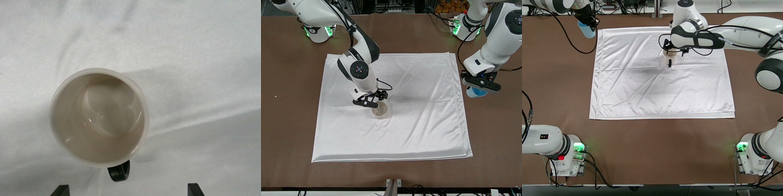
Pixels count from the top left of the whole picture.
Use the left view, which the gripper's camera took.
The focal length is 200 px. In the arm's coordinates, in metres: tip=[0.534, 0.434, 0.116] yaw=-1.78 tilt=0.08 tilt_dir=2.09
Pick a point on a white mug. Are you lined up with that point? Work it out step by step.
White mug: at (98, 117)
Where the gripper would land: (138, 148)
Error right in the image: about -0.051 m
Error up in the image: about 0.039 m
Image right, in the arm's axes = (cos(yaw), sin(yaw)) = (cos(-1.78), sin(-1.78)) = (-0.208, -0.978)
Image up, in the arm's axes = (-sin(yaw), cos(yaw)) = (0.978, -0.208)
Move = error right * image right + error up * image up = -0.051 * (-0.208, -0.978) + 0.039 * (0.978, -0.208) = (0.049, 0.042) m
Target = tip + move = (0.534, 0.434) + (0.049, 0.042) = (0.583, 0.476) m
Distance to move = sqrt(0.049^2 + 0.042^2) = 0.065 m
Lined up (within 0.02 m)? 0.065 >= 0.02, so no
